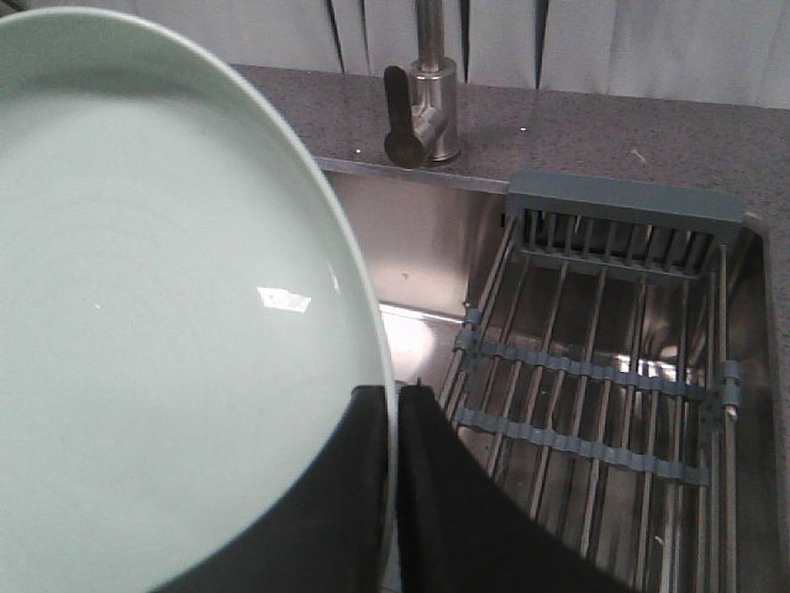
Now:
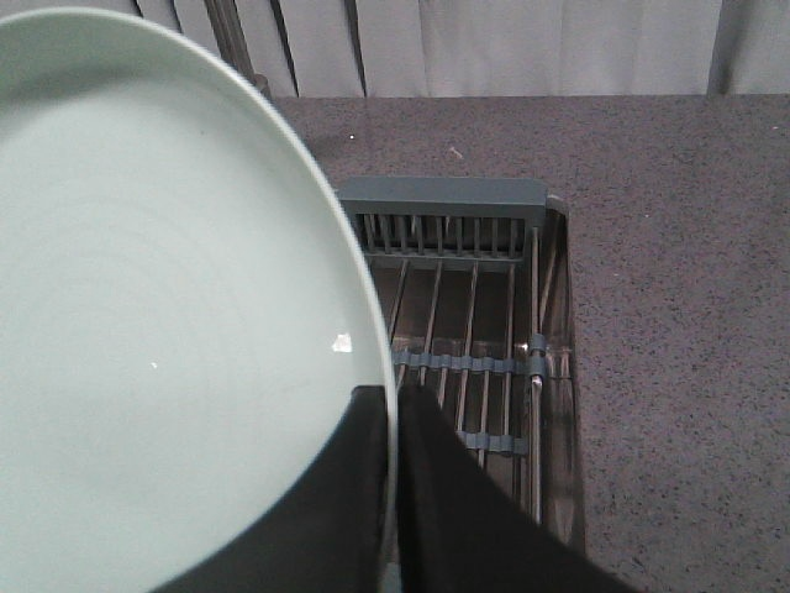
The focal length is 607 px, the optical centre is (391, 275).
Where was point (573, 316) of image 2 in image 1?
[776, 348]
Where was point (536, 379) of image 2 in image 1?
[730, 410]
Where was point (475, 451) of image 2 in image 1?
[640, 473]
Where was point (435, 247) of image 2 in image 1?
[601, 253]
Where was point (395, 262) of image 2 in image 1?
[554, 263]
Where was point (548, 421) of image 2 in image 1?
[738, 456]
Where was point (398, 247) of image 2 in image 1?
[560, 248]
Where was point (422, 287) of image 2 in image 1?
[585, 292]
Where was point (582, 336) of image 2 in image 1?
[786, 370]
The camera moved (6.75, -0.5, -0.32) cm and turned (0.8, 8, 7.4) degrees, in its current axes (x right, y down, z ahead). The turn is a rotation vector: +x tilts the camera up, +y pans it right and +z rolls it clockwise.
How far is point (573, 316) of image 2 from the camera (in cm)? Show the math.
Same point in image 1: (776, 348)
Lens distortion: small
With the camera's turn undone = (776, 348) rotated by (-0.8, -8, -7.4) degrees = (673, 310)
Parallax in x = 673 - 573 = 100 px
Pixels from centre = 673 - 391 = 282 px
Depth = (focal length × move right - pixels from centre × move ahead) / parallax = (607 × 6.75 - 282 × (-0.32)) / 100 = (4097.25 - (-90.24)) / 100 = 4187.49 / 100 = 41.9 cm
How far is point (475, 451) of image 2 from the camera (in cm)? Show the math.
Same point in image 1: (640, 473)
Lens distortion: small
With the camera's turn undone = (640, 473) rotated by (-0.8, -8, -7.4) degrees = (569, 446)
Parallax in x = 569 - 475 = 94 px
Pixels from centre = 569 - 391 = 178 px
Depth = (focal length × move right - pixels from centre × move ahead) / parallax = (607 × 6.75 - 178 × (-0.32)) / 94 = (4097.25 - (-56.96)) / 94 = 4154.21 / 94 = 44.2 cm
